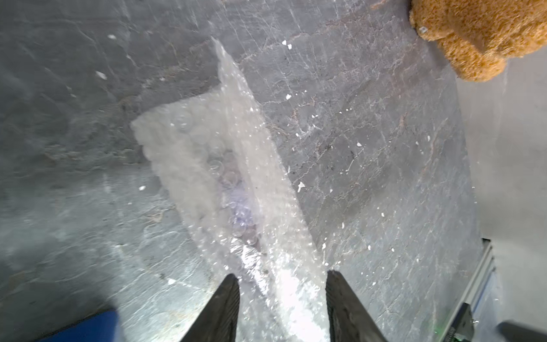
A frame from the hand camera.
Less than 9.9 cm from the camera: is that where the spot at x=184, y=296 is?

nope

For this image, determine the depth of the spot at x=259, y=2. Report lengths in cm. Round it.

21

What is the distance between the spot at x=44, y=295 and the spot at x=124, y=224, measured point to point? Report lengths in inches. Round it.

2

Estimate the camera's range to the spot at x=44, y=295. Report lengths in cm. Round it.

13

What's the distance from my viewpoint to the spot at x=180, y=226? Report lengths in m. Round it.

0.17

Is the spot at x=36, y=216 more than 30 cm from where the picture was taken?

nope

